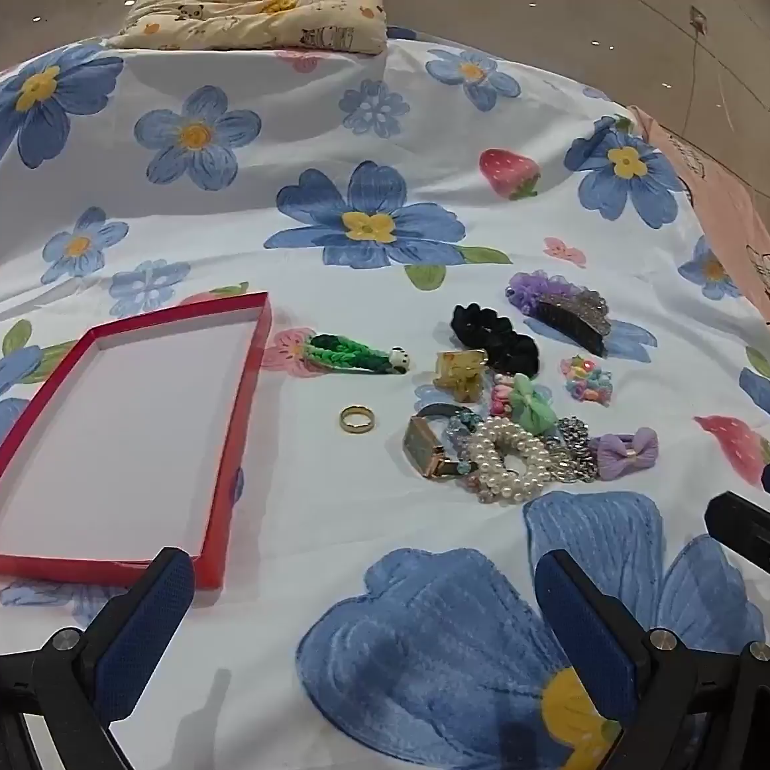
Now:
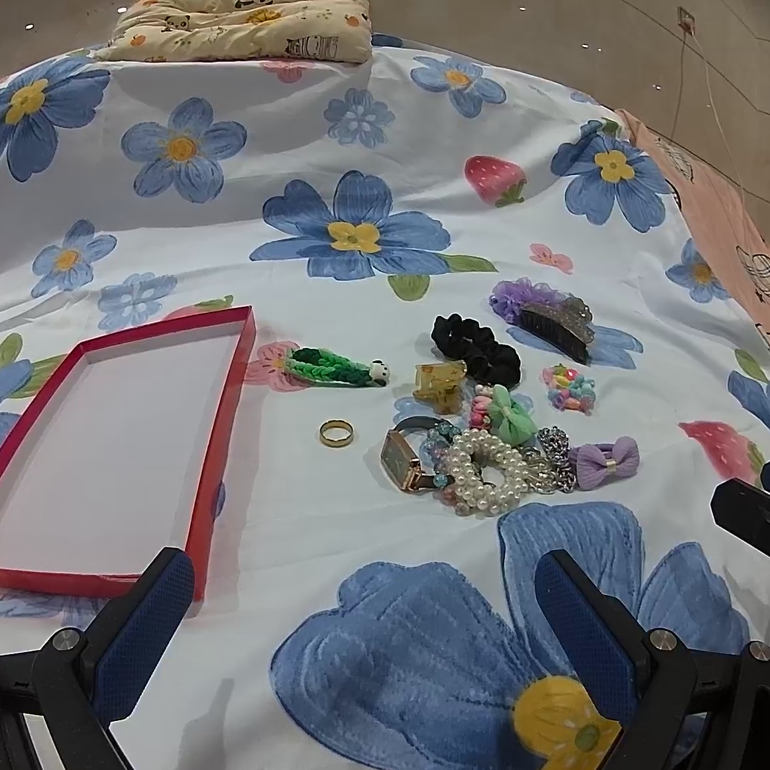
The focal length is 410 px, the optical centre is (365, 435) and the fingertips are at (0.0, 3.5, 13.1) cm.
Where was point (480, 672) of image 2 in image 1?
[508, 661]
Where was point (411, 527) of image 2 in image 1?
[435, 514]
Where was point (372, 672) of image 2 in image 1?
[400, 661]
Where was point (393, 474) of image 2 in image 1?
[416, 461]
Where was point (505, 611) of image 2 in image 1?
[533, 599]
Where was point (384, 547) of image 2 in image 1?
[409, 533]
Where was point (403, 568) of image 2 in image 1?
[430, 555]
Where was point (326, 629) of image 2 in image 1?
[354, 616]
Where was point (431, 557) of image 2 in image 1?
[459, 544]
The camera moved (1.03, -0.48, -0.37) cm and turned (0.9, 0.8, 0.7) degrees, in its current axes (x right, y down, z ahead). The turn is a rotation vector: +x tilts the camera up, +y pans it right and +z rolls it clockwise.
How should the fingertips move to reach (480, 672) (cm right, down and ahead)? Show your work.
In image 1: (508, 661)
Lens distortion: too large to triangulate
Estimated depth ≈ 14.7 cm
Right of the camera ≈ 4.9 cm
Down from the camera ≈ 10.0 cm
Offset = (right, down, depth) − fingertips = (4.9, 10.0, 14.7) − (0.0, 3.5, 13.1) = (4.9, 6.5, 1.6) cm
Would the fingertips close on that exact spot? no
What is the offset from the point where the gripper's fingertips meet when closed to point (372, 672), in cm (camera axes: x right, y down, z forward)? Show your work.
In image 1: (400, 661)
Lens distortion: too large to triangulate
Estimated depth ≈ 14.2 cm
Right of the camera ≈ 0.3 cm
Down from the camera ≈ 9.3 cm
Offset = (right, down, depth) − fingertips = (0.3, 9.3, 14.2) − (0.0, 3.5, 13.1) = (0.3, 5.8, 1.1) cm
Would the fingertips close on that exact spot? no
